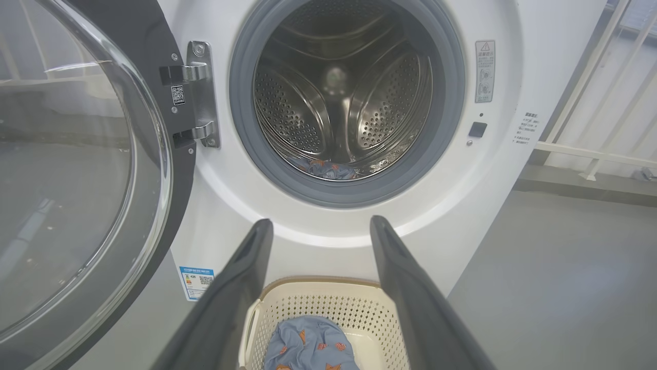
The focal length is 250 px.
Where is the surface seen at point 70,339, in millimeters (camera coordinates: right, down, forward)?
(-180, 114, 163)

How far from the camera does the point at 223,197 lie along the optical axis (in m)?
0.41

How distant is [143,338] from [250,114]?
1.627 ft

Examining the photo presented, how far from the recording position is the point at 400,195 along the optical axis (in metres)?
0.44

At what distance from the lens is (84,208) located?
23.2 cm

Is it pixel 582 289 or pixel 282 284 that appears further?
pixel 582 289

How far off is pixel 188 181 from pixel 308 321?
380 mm

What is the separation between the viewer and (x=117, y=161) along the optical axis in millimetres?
242

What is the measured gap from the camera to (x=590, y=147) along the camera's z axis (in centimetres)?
132.3

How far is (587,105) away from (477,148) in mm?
1393

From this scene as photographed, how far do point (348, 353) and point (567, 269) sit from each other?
816 millimetres

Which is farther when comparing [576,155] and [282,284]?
[576,155]

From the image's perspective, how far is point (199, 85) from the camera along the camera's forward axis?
1.083ft

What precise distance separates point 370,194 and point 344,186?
0.05 m

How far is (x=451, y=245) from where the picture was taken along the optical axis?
0.48m

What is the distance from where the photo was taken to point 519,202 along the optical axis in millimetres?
1150

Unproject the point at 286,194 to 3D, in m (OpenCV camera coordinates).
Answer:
(-0.071, 0.028, 0.438)

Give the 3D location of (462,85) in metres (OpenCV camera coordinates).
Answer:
(0.192, -0.132, 0.351)

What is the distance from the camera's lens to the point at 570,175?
1380mm

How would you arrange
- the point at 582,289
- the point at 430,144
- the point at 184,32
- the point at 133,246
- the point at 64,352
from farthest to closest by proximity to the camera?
the point at 582,289, the point at 430,144, the point at 184,32, the point at 133,246, the point at 64,352

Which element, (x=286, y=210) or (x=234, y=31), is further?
(x=286, y=210)

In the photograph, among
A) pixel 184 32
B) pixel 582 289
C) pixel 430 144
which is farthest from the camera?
pixel 582 289

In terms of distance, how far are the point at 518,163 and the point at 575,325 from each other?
58.1 centimetres
